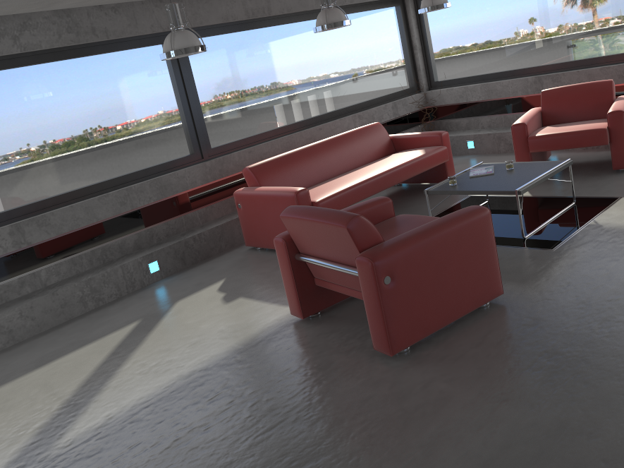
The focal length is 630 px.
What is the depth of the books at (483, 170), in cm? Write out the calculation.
Endpoints: (469, 172), (494, 169)
Actual span: about 24.4 cm
Apparent span = sqrt((494 - 469)^2 + (172 - 169)^2) = 25 px
Depth = focal length * actual span / apparent span = 630 * 24.4 / 25 = 614.9 cm
